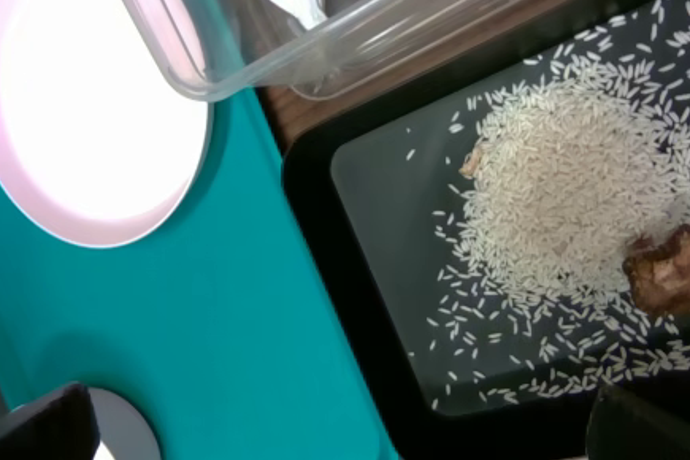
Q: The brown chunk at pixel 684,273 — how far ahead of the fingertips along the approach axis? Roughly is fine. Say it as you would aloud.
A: twelve centimetres
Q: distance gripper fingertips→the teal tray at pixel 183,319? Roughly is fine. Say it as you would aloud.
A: twenty-seven centimetres
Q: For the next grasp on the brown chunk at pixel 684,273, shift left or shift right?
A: right
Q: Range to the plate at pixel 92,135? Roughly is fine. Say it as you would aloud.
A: thirty-four centimetres
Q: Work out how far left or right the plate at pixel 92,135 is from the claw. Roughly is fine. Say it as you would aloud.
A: sixteen centimetres to the left
